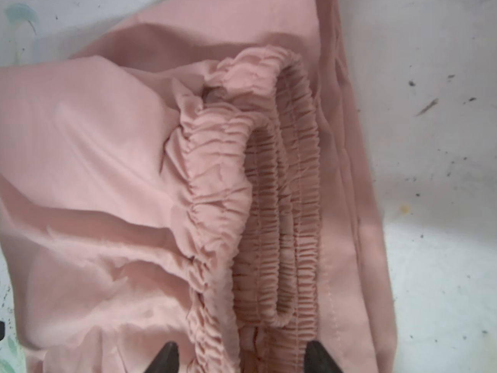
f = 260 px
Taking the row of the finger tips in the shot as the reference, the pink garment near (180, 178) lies above it.
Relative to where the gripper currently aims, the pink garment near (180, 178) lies 1.1 inches to the left and 1.6 inches up.
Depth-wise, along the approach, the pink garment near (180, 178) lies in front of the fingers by 2.3 inches.
